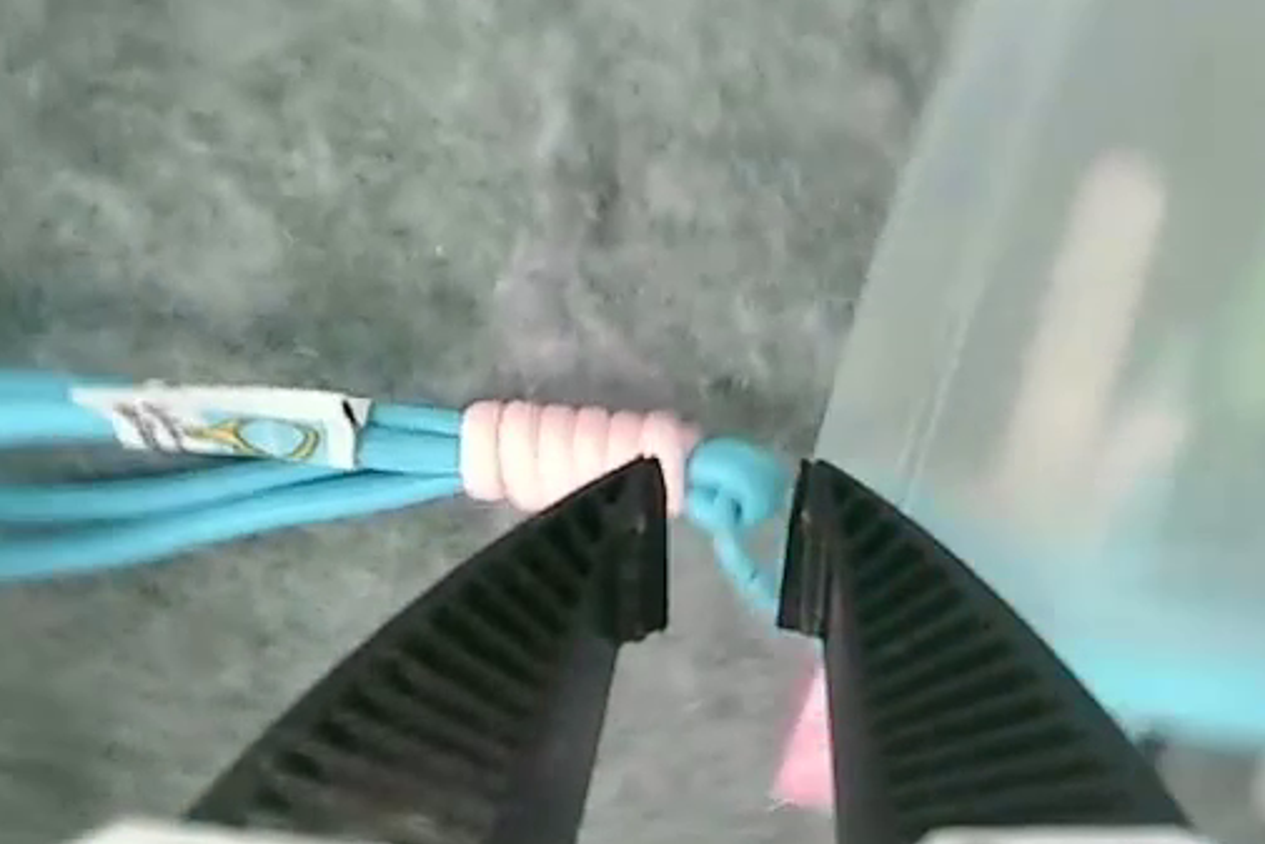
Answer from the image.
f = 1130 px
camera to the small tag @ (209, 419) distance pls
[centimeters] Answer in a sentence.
The z-distance from the camera to the small tag @ (209, 419) is 15.9 cm.
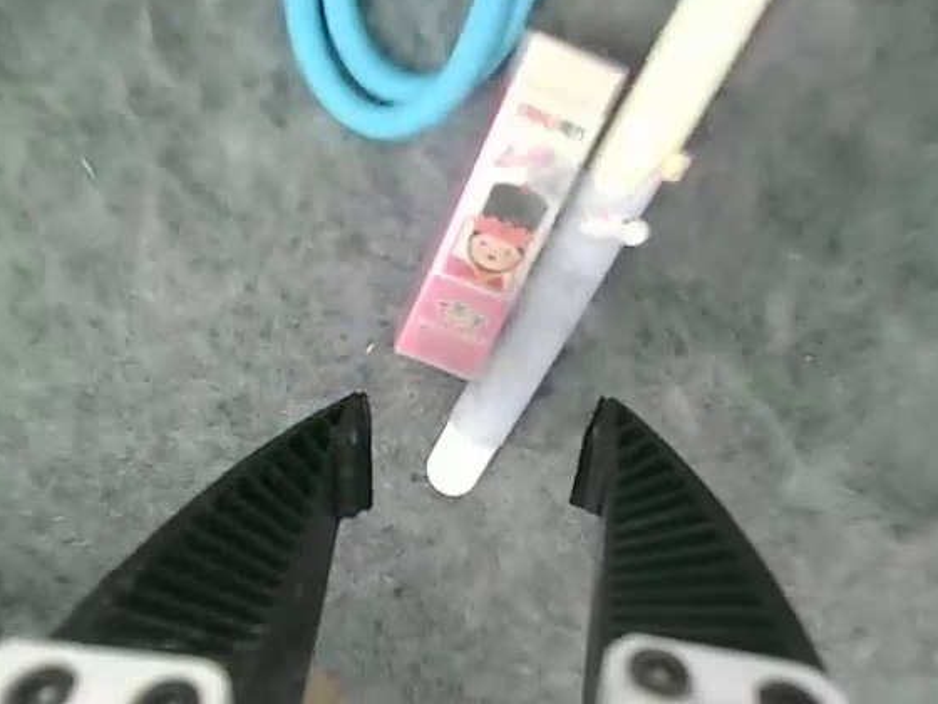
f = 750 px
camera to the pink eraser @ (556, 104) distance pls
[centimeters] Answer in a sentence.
The z-distance from the camera to the pink eraser @ (556, 104) is 11.9 cm.
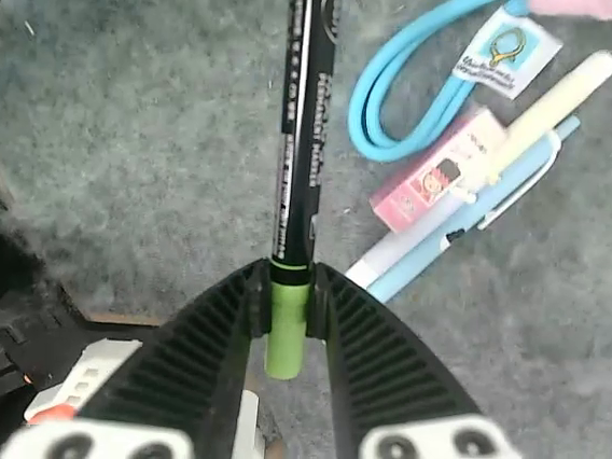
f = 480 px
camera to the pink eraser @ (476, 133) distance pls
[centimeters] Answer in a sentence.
The z-distance from the camera to the pink eraser @ (476, 133) is 18.9 cm.
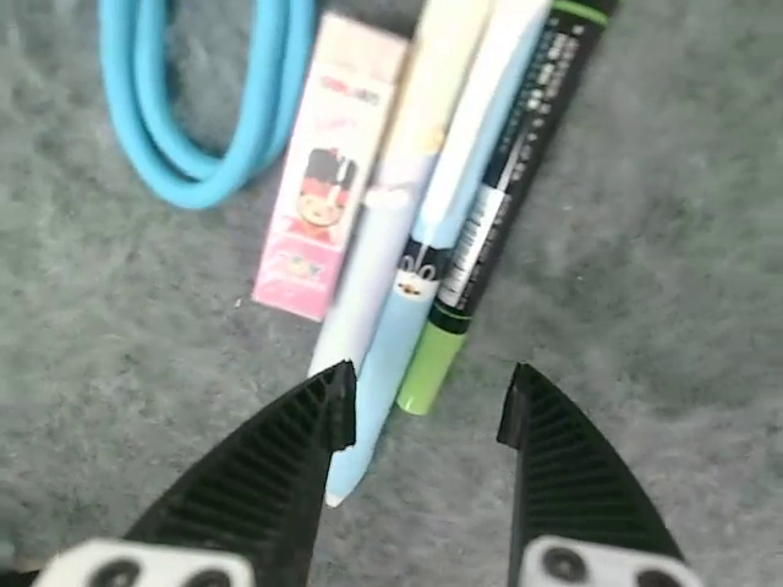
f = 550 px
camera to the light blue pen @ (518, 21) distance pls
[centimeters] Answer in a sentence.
The z-distance from the camera to the light blue pen @ (518, 21) is 10.9 cm.
